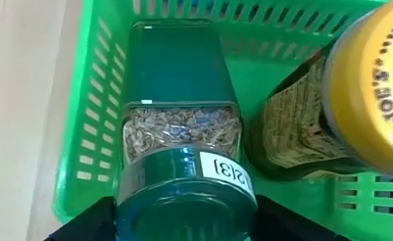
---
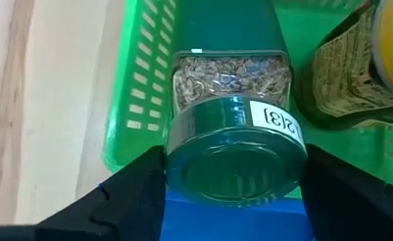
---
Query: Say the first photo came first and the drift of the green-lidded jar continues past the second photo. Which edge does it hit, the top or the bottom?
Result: The top
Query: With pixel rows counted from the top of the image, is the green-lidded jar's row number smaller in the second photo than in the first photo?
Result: Yes
